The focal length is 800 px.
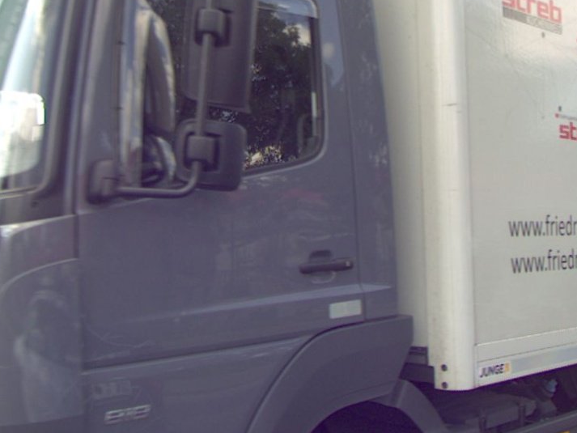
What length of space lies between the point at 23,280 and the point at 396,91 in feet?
5.97

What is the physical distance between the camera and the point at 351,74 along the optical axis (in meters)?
2.97

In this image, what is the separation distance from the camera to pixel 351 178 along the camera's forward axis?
9.69 feet

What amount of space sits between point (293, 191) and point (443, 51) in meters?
0.91

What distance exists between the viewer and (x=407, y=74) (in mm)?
3293

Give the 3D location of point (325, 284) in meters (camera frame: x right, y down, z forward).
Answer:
(0.12, 0.23, 2.79)

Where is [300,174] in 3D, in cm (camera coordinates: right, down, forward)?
(4, -14, 277)

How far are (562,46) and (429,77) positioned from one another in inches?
34.1

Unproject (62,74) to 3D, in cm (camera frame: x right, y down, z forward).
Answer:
(-64, -39, 221)

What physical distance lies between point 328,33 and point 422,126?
1.91 feet

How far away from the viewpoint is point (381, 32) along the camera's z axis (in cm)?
339

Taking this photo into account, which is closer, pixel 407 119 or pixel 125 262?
pixel 125 262

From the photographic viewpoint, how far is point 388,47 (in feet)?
11.0

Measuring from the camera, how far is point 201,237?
245 cm

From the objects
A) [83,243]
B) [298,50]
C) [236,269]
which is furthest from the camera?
[298,50]

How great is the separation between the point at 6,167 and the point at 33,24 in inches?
46.9

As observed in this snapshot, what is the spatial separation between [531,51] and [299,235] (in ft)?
4.83

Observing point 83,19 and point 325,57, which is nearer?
point 83,19

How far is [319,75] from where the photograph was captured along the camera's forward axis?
297 centimetres

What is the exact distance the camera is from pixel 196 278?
2397mm

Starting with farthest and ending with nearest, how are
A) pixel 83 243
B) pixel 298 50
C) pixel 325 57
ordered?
pixel 298 50 → pixel 325 57 → pixel 83 243

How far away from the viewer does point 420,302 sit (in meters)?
3.25
